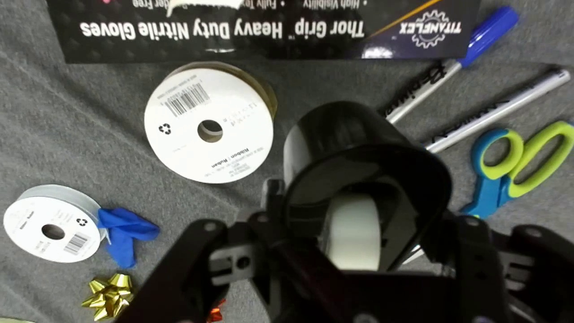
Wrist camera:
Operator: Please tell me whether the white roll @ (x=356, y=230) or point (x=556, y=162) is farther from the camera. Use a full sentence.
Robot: Between the white roll @ (x=356, y=230) and point (x=556, y=162), the greater distance from the camera belongs to point (x=556, y=162).
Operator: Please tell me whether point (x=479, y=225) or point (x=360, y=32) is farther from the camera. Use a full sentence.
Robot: Between point (x=479, y=225) and point (x=360, y=32), the greater distance from the camera belongs to point (x=360, y=32).
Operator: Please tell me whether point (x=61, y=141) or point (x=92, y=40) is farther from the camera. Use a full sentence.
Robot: Between point (x=61, y=141) and point (x=92, y=40), the greater distance from the camera belongs to point (x=61, y=141).
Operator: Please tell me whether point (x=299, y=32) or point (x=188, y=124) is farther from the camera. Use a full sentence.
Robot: Between point (x=299, y=32) and point (x=188, y=124), the greater distance from the camera belongs to point (x=188, y=124).
